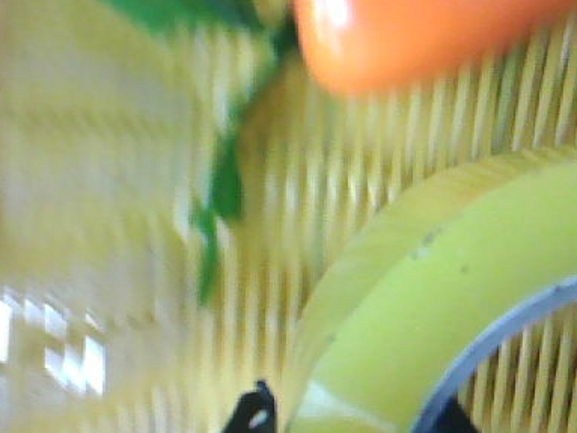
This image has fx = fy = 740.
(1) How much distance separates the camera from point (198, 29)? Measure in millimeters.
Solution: Somewhere near 182 millimeters.
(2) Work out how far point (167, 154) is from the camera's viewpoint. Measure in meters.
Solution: 0.185 meters or so.
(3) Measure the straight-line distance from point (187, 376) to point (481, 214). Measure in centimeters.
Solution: Close to 12.7 centimeters.
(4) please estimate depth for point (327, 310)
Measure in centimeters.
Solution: Roughly 10.7 centimeters.
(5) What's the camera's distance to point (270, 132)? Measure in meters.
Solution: 0.196 meters from the camera.
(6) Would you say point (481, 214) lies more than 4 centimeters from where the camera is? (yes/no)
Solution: yes
